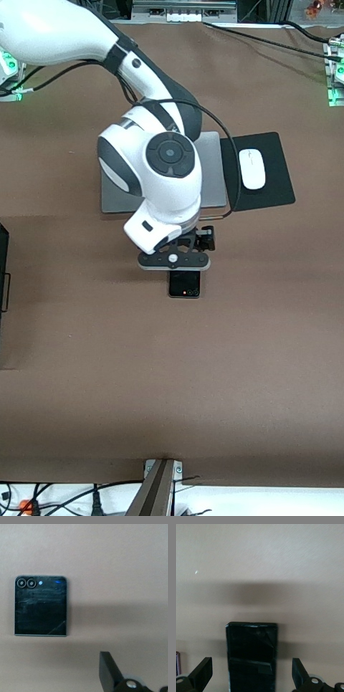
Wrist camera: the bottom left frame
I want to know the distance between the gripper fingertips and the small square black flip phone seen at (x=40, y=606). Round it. 0.11 metres.
